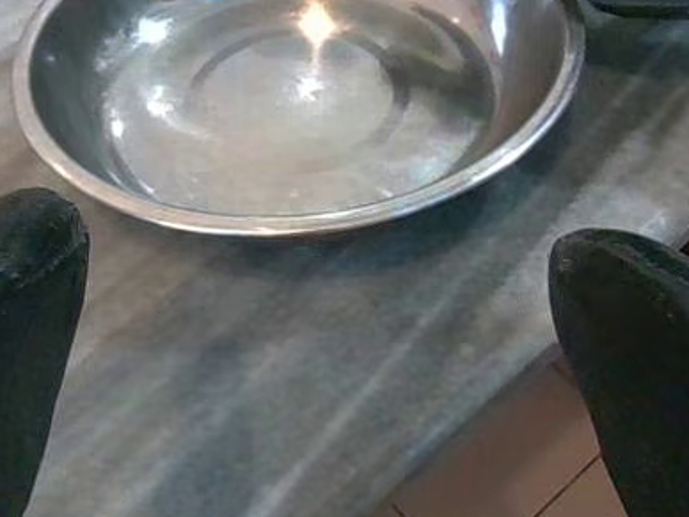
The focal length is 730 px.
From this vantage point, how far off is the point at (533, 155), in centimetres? Approximately 20.5 centimetres.
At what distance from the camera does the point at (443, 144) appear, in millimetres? Approximately 208 millimetres.
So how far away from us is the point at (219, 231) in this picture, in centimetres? The camera is 16.2 centimetres from the point at (219, 231).
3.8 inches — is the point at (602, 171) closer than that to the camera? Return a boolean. False
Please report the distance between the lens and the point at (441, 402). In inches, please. Roughly 6.5 inches from the viewpoint.
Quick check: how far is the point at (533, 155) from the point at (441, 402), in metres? Somewhere around 0.078 metres.
